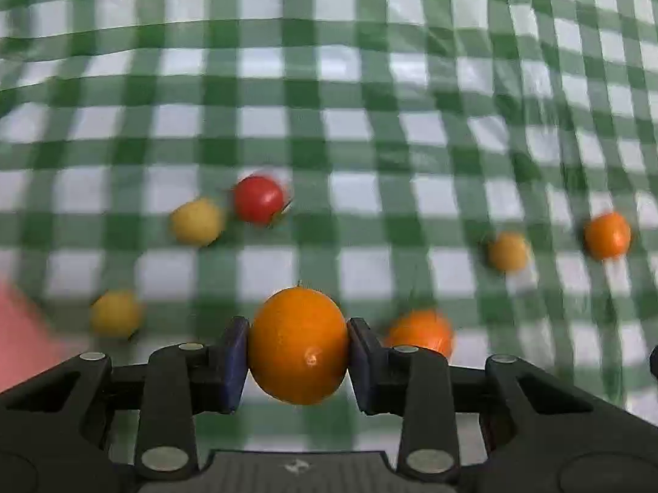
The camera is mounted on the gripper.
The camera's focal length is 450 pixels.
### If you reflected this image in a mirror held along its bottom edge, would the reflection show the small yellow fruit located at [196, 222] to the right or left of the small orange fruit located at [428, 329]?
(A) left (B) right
A

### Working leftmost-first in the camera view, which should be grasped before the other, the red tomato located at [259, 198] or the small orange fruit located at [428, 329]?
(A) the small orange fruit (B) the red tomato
B

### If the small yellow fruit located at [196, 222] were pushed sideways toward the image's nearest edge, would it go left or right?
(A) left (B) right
A

